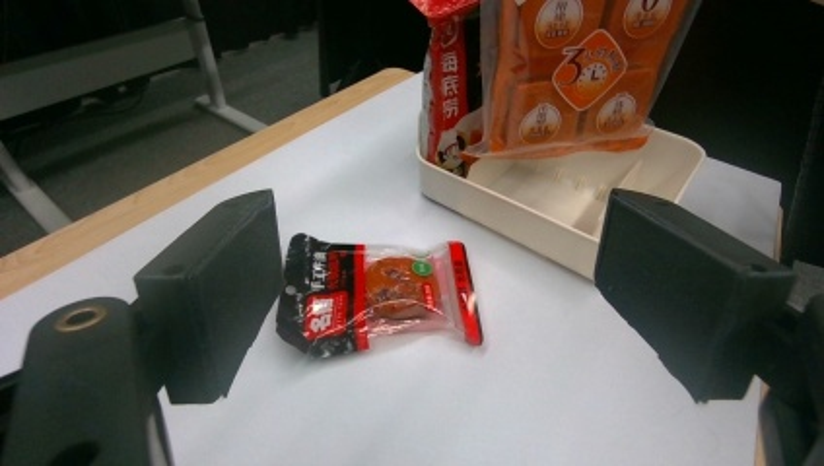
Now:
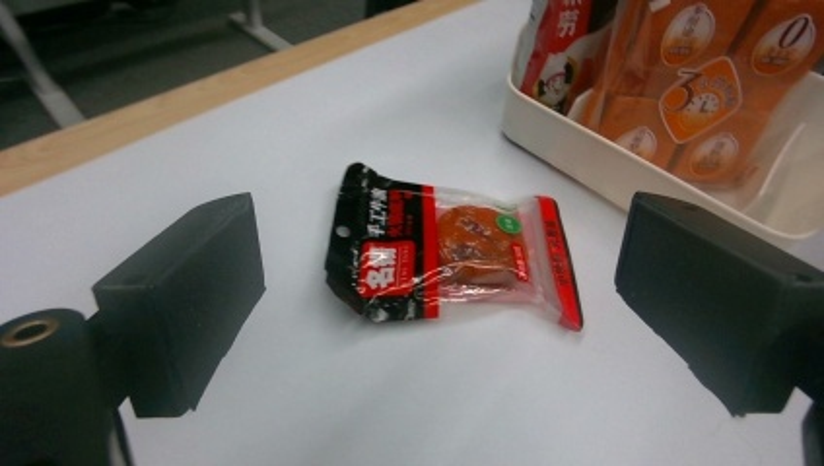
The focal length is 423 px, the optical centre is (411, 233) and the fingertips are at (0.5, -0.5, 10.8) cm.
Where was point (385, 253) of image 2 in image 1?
[325, 303]
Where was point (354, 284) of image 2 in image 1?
[300, 330]
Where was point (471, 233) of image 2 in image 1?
[391, 279]
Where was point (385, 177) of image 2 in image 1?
[325, 242]
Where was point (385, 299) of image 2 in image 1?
[325, 340]
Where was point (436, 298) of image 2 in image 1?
[365, 333]
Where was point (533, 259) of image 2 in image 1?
[445, 293]
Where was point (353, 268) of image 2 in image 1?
[299, 318]
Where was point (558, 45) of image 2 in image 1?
[447, 124]
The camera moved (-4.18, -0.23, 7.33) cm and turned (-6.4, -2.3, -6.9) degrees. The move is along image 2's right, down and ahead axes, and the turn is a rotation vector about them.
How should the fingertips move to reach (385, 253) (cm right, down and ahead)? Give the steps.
In image 1: (325, 303)
Lens distortion: small
Without the rotation = (325, 303) rotated by (6.4, 2.3, 6.9) degrees = (339, 245)
Disparity in x = 339 − 385 = -46 px
Pixels from centre = 339 − 411 = -72 px
Depth = (focal length × move right − pixels from centre × move ahead) / disparity = (423 × (-4.18) − (-72) × 7.33) / (-46) = (-1768.14 − (-527.76)) / (-46) = -1240.38 / (-46) = 27.0 cm
Right of the camera = (x − centre x) × depth / focal length = (385 − 411) × 27.0 / 423 = -1.7 cm
Down from the camera = (y − centre y) × depth / focal length = (253 − 233) × 27.0 / 423 = 1.3 cm
Offset = (right, down, depth) − fingertips = (-1.7, 1.3, 27.0) − (0.5, -0.5, 10.8) = (-2.2, 1.8, 16.2) cm
Is that point where the fingertips would close? no
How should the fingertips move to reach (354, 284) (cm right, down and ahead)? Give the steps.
In image 1: (300, 330)
Lens distortion: small
Without the rotation = (300, 330) rotated by (6.4, 2.3, 6.9) degrees = (312, 268)
Disparity in x = 312 − 354 = -42 px
Pixels from centre = 312 − 411 = -99 px
Depth = (focal length × move right − pixels from centre × move ahead) / disparity = (423 × (-4.18) − (-99) × 7.33) / (-42) = (-1768.14 − (-725.67)) / (-42) = -1042.47 / (-42) = 24.8 cm
Right of the camera = (x − centre x) × depth / focal length = (354 − 411) × 24.8 / 423 = -3.3 cm
Down from the camera = (y − centre y) × depth / focal length = (284 − 233) × 24.8 / 423 = 3.0 cm
Offset = (right, down, depth) − fingertips = (-3.3, 3.0, 24.8) − (0.5, -0.5, 10.8) = (-3.8, 3.5, 14.0) cm
Is that point where the fingertips would close? no
